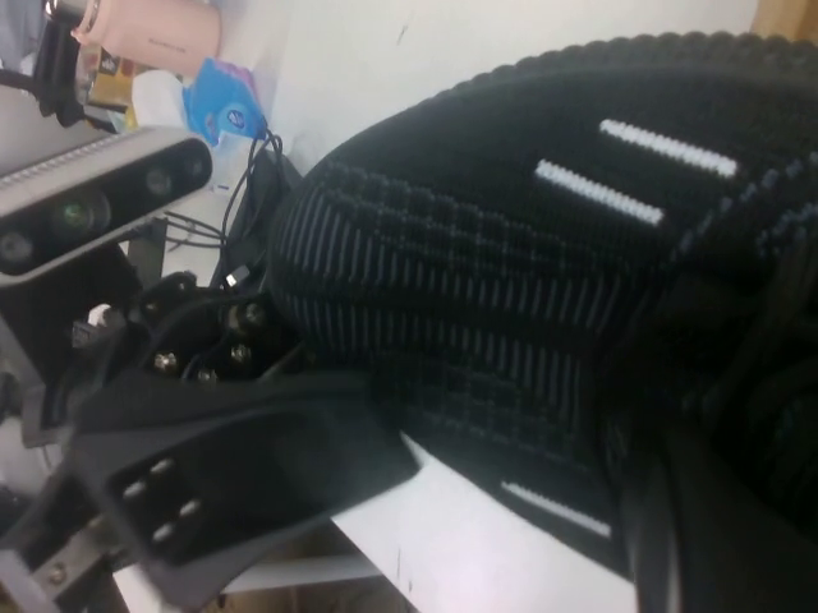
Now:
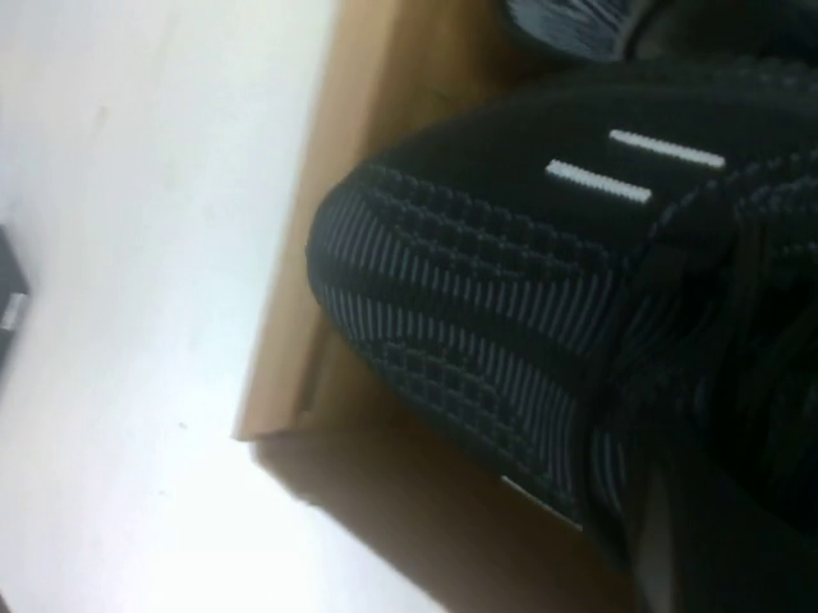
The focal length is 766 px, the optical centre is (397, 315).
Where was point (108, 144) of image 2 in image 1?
[410, 52]
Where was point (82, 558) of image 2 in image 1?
hidden
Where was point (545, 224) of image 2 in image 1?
moved
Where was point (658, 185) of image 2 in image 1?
moved
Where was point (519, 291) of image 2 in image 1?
moved
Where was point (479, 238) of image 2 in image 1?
moved
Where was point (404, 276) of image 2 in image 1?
moved
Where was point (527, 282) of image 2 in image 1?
moved
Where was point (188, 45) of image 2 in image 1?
out of view
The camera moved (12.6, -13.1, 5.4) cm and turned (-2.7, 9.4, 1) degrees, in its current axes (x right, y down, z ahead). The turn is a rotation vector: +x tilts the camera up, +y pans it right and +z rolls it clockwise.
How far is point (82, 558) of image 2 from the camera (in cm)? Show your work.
In image 1: hidden, so can't triangulate
Depth ≈ 60.7 cm
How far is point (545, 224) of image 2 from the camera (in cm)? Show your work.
In image 1: it moved, so can't triangulate
Depth ≈ 13.9 cm
